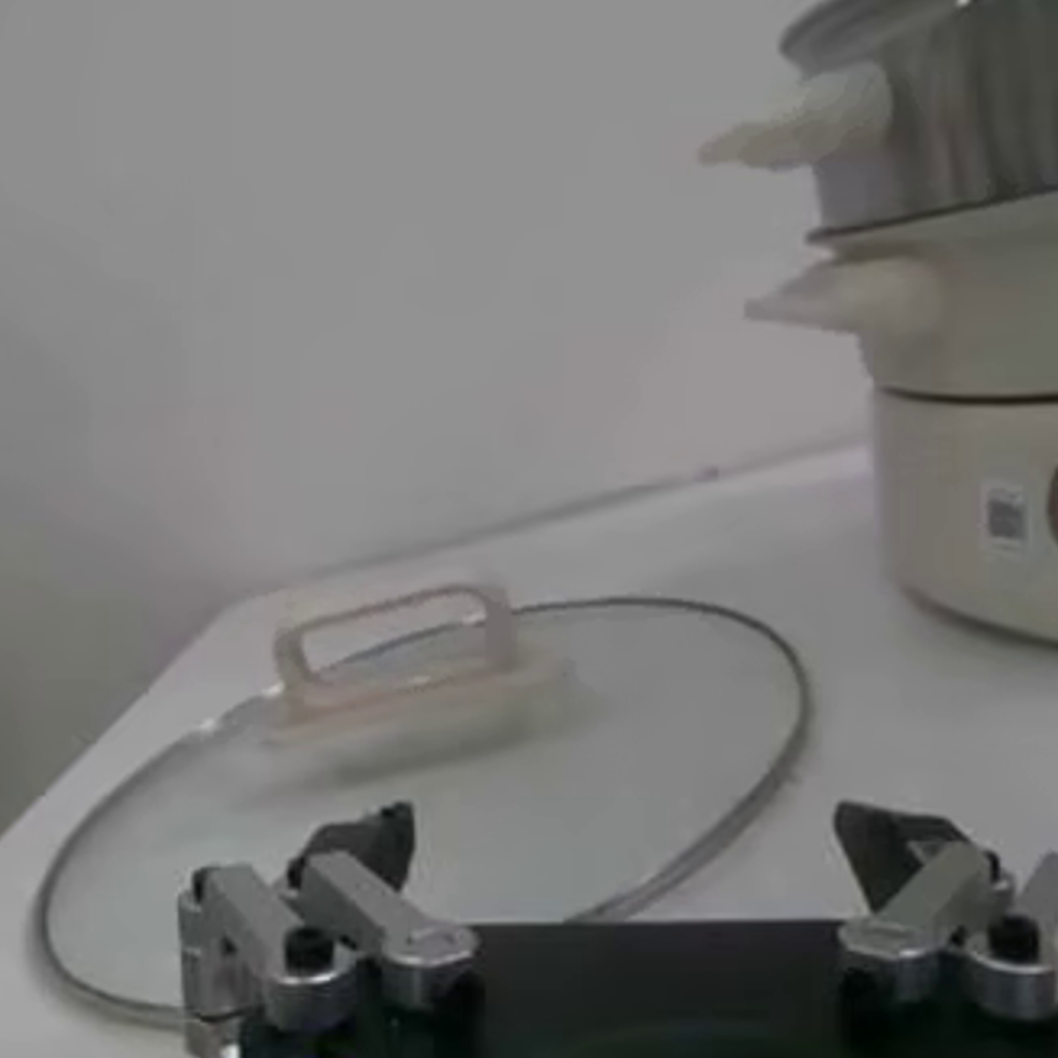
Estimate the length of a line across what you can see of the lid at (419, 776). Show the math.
Real size ≈ 29.1 cm
Opposite edges: (57, 861), (804, 688)
Apparent size = √((804 − 57)² + (861 − 688)²) = 767 px
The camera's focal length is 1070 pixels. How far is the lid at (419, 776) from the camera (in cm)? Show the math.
Depth = focal length × real size ÷ apparent size = 1070 × 29.1 ÷ 767 = 40.6 cm
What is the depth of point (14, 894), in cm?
39.2
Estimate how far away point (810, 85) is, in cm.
33.9
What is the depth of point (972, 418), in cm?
34.7
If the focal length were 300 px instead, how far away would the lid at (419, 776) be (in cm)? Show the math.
Depth = focal length × real size ÷ apparent size = 300 × 29.1 ÷ 767 = 11.4 cm
